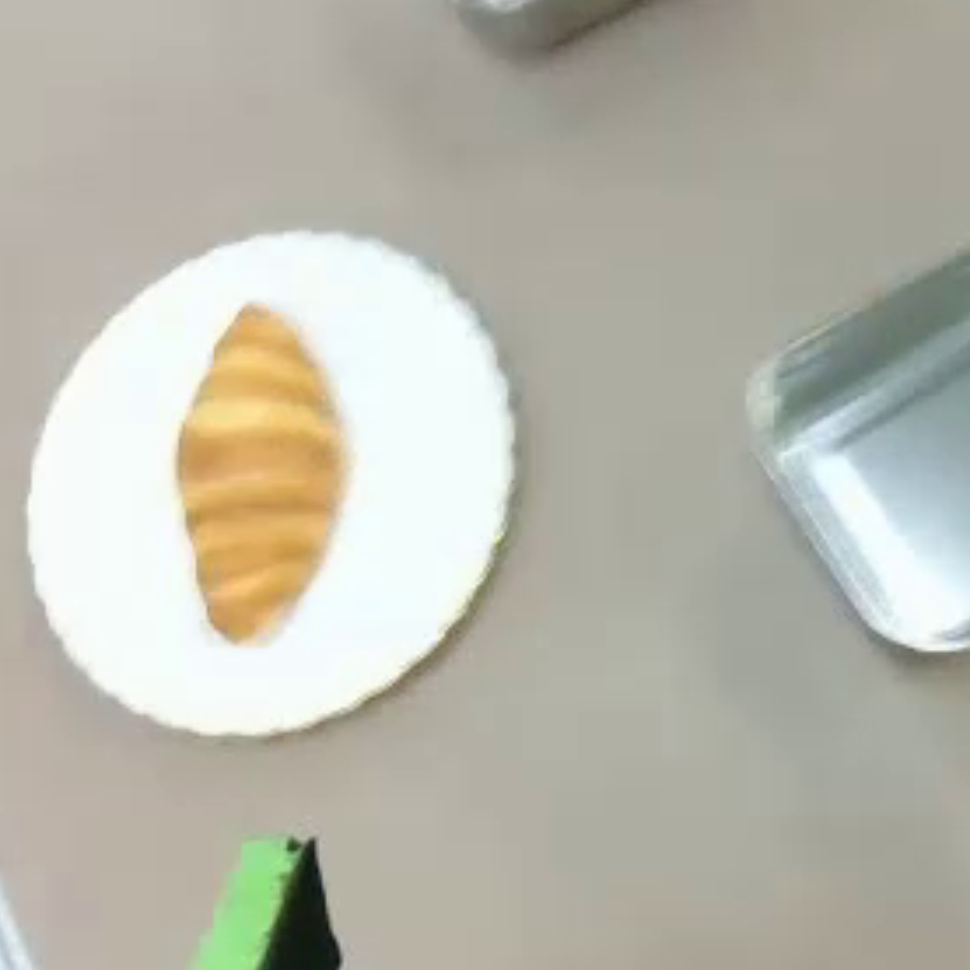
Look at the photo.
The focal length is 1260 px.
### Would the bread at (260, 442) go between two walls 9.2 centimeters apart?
yes

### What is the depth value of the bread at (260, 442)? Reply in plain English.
It's roughly 48.5 centimeters from the lens.

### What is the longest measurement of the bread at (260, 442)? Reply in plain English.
Probably 12.3 centimeters.

